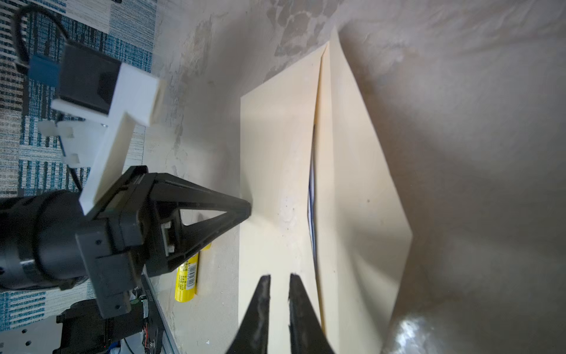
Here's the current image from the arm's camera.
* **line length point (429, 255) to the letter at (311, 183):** 7 cm
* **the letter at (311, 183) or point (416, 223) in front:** point (416, 223)
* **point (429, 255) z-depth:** 9 cm
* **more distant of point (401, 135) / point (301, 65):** point (301, 65)
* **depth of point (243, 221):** 20 cm
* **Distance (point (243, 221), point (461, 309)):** 16 cm
